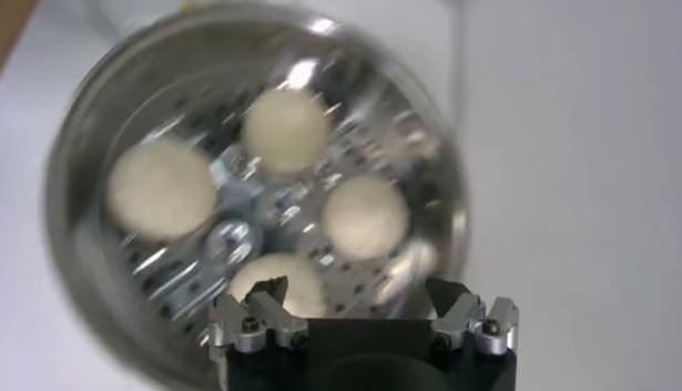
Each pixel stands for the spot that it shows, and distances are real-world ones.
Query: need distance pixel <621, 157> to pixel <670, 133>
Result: Roughly 0.053 m.
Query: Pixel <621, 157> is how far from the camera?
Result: Roughly 0.453 m.
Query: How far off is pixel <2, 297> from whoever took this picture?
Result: Roughly 0.350 m.
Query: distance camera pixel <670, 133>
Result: Roughly 0.433 m.
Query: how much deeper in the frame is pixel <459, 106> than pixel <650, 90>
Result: Roughly 0.114 m.
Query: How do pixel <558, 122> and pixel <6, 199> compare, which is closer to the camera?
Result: Pixel <6, 199>.
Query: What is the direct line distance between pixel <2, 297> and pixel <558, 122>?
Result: Roughly 0.666 m.
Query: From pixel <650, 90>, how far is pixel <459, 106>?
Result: Roughly 0.224 m.
